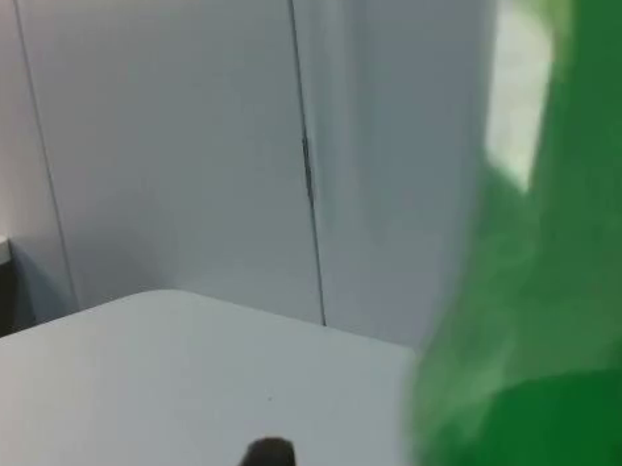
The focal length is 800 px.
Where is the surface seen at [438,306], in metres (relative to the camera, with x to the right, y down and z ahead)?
(0.081, 0.047, 0.511)

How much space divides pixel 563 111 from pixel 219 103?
287 millimetres

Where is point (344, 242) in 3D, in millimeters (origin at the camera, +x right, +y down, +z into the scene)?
(23, 7, 557)

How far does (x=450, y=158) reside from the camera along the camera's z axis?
1.568 ft

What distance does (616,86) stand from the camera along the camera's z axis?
15.46 inches

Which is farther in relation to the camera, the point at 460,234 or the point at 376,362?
the point at 376,362

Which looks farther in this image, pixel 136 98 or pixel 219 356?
pixel 136 98

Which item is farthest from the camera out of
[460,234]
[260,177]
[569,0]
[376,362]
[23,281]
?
[23,281]

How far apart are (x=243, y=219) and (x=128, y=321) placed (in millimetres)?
127

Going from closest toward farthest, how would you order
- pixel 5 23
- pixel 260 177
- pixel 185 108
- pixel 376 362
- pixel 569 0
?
pixel 569 0 < pixel 376 362 < pixel 260 177 < pixel 185 108 < pixel 5 23

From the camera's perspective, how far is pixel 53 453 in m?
0.441

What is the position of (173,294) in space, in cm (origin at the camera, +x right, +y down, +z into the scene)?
(-12.2, 5.4, 71.1)

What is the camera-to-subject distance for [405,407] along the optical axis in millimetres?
450

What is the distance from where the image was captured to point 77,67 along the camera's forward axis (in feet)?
2.477

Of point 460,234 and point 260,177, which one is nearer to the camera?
point 460,234

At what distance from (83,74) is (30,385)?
12.74 inches

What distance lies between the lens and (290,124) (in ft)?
1.868

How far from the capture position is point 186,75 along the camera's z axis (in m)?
0.641

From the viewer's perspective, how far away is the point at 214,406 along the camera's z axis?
47.8 centimetres

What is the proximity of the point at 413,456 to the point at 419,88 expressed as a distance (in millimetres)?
215

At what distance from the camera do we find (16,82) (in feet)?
2.777

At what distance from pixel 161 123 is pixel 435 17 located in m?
0.295

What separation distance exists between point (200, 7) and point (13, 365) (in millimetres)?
295
